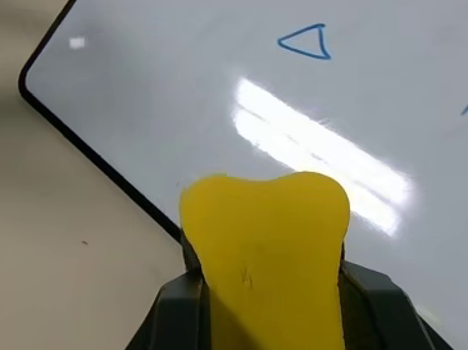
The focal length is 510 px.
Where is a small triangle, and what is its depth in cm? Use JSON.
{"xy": [305, 33], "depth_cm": 16.5}
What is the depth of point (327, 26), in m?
0.162
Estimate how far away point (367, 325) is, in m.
0.079
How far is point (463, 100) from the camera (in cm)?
14.2
